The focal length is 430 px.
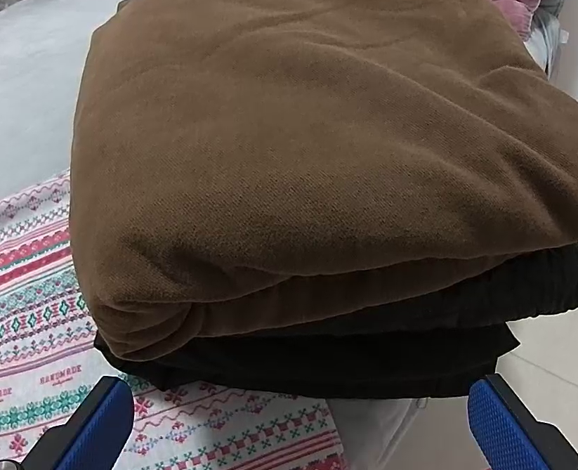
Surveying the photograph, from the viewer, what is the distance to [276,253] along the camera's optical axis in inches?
5.77

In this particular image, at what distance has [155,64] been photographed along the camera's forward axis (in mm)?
207

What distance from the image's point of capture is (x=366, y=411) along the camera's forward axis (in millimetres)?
315

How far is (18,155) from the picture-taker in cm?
55.3

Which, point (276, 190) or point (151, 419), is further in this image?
point (151, 419)

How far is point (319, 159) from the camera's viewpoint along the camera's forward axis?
0.157 metres

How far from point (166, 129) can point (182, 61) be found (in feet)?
0.177

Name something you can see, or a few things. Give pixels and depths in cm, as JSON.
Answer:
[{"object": "thick coat", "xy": [336, 145], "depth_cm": 16.0}]

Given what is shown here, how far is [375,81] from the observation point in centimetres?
18.5

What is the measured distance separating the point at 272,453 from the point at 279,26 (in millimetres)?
272

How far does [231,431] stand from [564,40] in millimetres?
1450

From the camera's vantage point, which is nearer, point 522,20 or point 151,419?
point 151,419

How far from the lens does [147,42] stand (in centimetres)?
22.1

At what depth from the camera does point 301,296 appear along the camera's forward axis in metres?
0.180

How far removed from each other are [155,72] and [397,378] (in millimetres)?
222

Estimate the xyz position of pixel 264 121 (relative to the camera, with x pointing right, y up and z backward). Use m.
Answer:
(-0.010, 0.046, -0.171)

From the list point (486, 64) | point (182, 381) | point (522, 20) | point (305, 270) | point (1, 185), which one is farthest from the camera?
point (522, 20)

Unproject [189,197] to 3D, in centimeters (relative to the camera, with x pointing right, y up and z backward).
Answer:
(-3.6, 1.4, -15.4)
